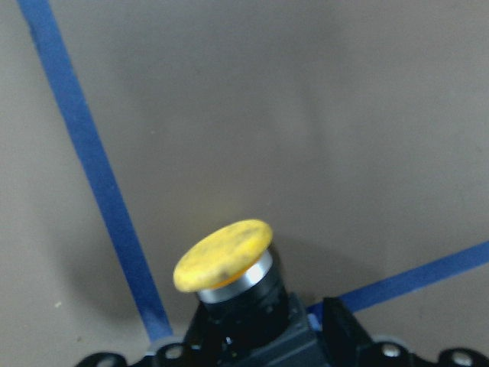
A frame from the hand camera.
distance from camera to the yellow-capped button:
124 mm.
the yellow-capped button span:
41 mm.
